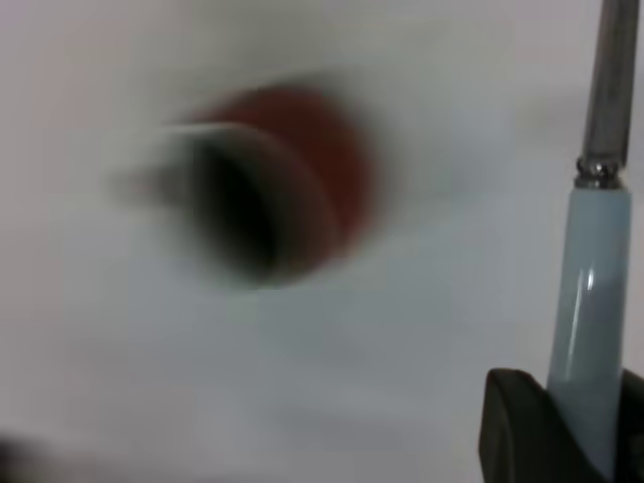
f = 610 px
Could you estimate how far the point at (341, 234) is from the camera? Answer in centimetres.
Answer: 30.9 cm
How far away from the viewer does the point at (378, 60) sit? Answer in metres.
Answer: 0.292 m
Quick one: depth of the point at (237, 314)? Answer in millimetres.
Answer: 399 mm
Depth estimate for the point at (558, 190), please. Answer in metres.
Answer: 0.282 m
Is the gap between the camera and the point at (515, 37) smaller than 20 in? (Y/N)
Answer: Y
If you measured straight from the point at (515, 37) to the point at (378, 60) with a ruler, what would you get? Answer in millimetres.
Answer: 62 mm
